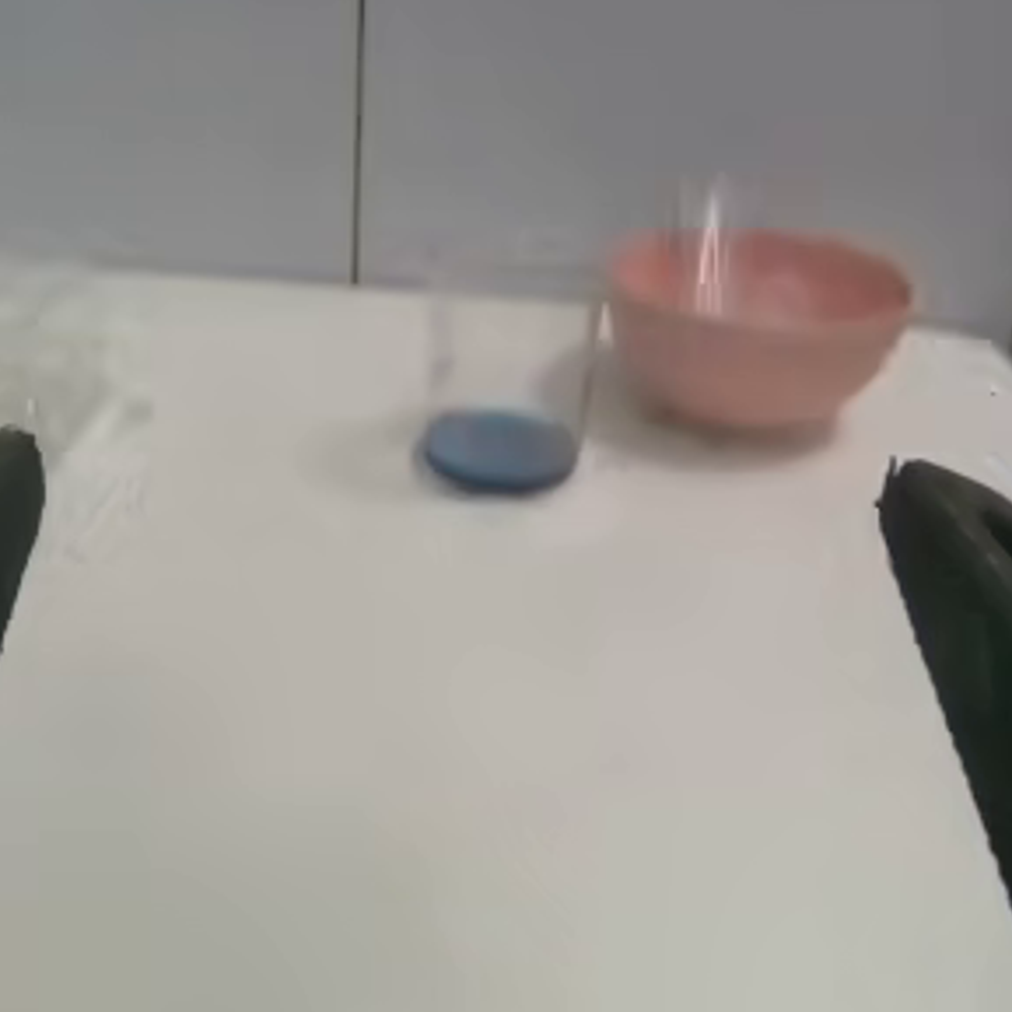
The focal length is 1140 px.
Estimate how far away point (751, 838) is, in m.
0.340
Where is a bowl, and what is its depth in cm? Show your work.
Pixel: (761, 362)
Opposite edges: (614, 329), (905, 329)
Apparent size = 905 - 614 = 291 px
Actual size: about 12.7 cm
Depth = focal length * actual size / apparent size = 1140 * 12.7 / 291 = 49.8 cm
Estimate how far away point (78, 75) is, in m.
0.674
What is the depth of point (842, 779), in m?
0.361
